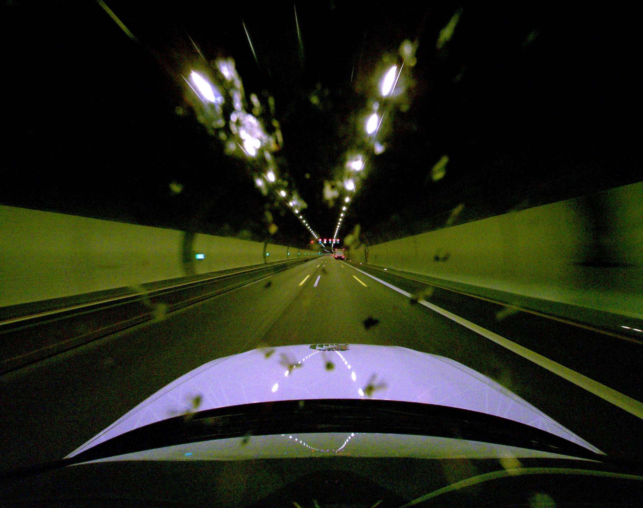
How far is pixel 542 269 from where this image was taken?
25.9ft

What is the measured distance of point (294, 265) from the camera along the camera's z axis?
98.5 feet

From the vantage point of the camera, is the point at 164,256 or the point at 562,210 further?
the point at 164,256

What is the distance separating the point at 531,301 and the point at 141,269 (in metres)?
16.6

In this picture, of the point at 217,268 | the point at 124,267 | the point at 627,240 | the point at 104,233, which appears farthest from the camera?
the point at 217,268

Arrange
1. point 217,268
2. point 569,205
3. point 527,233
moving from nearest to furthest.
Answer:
point 569,205, point 527,233, point 217,268

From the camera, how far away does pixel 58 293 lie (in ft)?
27.8

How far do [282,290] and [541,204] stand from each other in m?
9.62

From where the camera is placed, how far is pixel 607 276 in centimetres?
602

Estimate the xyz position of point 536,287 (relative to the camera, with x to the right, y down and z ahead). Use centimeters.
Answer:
(696, 115, 794)

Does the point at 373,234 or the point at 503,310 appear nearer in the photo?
the point at 503,310

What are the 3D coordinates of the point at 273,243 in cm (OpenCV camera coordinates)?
(-890, -154, 4075)

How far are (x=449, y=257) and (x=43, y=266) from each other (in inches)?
702

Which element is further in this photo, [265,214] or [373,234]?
[373,234]

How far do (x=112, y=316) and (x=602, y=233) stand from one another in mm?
11483

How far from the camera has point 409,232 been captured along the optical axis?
2018cm

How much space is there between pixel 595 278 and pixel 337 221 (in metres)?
40.0

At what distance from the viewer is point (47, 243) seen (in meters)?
8.37

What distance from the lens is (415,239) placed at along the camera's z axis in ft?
63.4

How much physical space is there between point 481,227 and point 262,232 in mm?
26311

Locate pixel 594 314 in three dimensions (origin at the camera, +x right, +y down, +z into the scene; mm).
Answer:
(6253, 1421, 5602)

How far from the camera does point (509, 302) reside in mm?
7186

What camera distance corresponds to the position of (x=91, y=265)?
986cm
